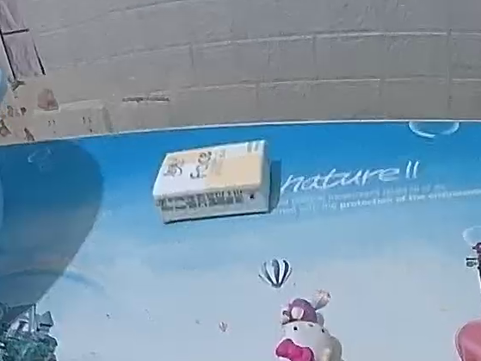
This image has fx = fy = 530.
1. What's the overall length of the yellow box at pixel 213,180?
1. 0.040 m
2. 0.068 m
2
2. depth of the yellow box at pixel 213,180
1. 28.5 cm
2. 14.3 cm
1
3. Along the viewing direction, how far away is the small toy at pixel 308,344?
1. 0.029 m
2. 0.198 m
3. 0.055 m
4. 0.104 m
2
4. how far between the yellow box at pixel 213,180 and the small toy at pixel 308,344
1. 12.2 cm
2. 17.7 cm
1
